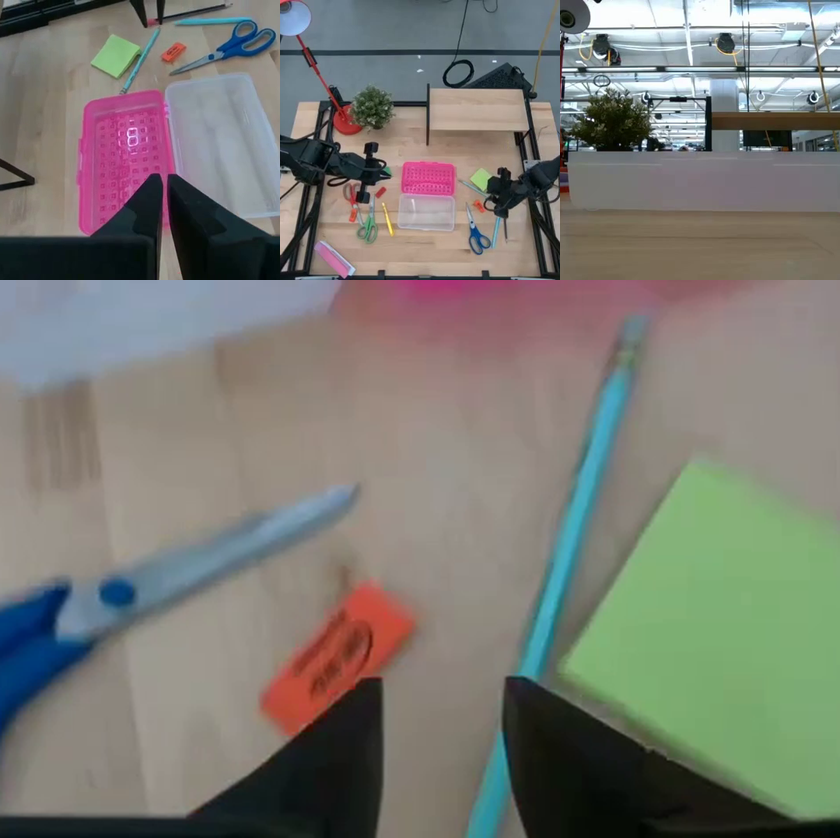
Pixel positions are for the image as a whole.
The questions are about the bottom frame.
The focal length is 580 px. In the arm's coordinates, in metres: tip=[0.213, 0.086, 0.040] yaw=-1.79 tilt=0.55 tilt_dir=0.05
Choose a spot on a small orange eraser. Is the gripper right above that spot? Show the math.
Small orange eraser: pixel (336, 658)
Going straight down, the gripper lands at: (453, 699)
Offset right in the picture: about -0.032 m
Offset up in the picture: about 0.011 m
Picture right, in the arm's axes = (cos(yaw), sin(yaw)) = (cos(-1.79), sin(-1.79)) = (-0.217, -0.976)
Picture up, in the arm's axes = (-sin(yaw), cos(yaw)) = (0.976, -0.217)
Move = offset right * picture right + offset up * picture up = -0.032 * (-0.217, -0.976) + 0.011 * (0.976, -0.217) = (0.018, 0.029) m
New position = tip + move = (0.213, 0.086) + (0.018, 0.029) = (0.231, 0.115) m
Distance to move = sqrt(0.018^2 + 0.029^2) = 0.034 m
Lined up (within 0.02 m)? 0.034 >= 0.02, so no
